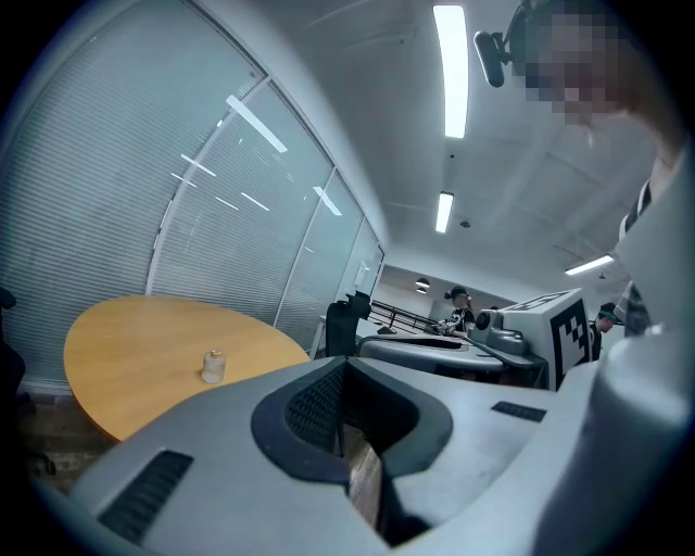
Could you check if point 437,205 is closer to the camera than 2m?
No.
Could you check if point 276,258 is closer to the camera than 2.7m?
Yes.
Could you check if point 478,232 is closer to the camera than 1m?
No.
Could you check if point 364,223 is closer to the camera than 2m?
No.
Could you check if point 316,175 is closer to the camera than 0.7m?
No.
